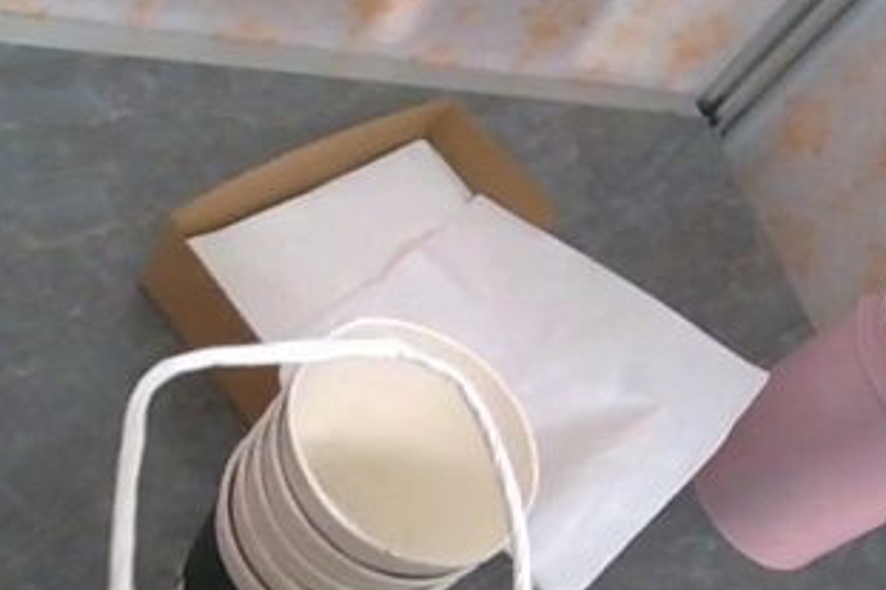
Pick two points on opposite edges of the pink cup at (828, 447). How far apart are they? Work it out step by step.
Physical size ≈ 10.1 cm
Endpoints: (774, 371), (884, 524)
Apparent size = √((884 - 774)² + (524 - 371)²) = 188 px
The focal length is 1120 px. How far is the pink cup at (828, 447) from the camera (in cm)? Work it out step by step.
Distance from the camera = focal length × physical size / apparent size = 1120 × 10.1 / 188 = 60.2 cm
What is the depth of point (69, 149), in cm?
57.8
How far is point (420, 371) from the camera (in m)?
0.376
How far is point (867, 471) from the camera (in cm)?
57.9
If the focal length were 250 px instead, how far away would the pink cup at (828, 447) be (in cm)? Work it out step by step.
Distance from the camera = focal length × physical size / apparent size = 250 × 10.1 / 188 = 13.4 cm
